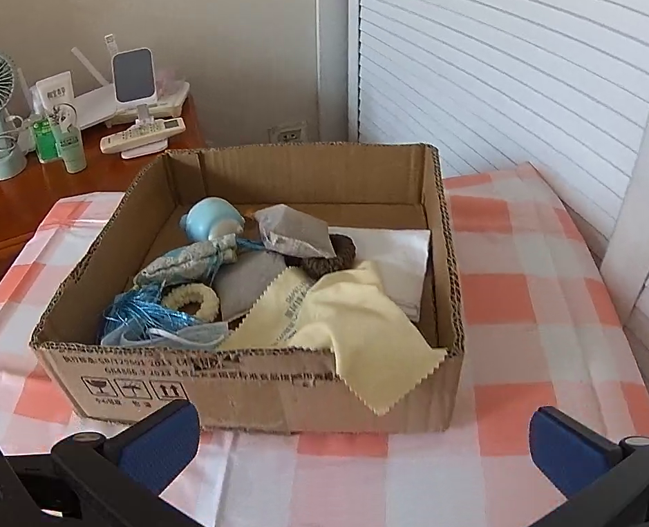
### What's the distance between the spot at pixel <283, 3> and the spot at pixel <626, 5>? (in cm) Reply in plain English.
The real-world distance between the spot at pixel <283, 3> and the spot at pixel <626, 5> is approximately 72.5 centimeters.

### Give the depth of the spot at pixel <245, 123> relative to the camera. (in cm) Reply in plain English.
Measured from the camera, the spot at pixel <245, 123> is 105.9 centimeters away.

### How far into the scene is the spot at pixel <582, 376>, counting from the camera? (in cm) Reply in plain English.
The camera is separated from the spot at pixel <582, 376> by 31.8 centimeters.

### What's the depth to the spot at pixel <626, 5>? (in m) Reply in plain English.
In camera coordinates, the spot at pixel <626, 5> has a depth of 0.346 meters.

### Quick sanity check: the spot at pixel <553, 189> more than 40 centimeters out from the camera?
yes

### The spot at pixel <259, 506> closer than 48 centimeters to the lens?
yes

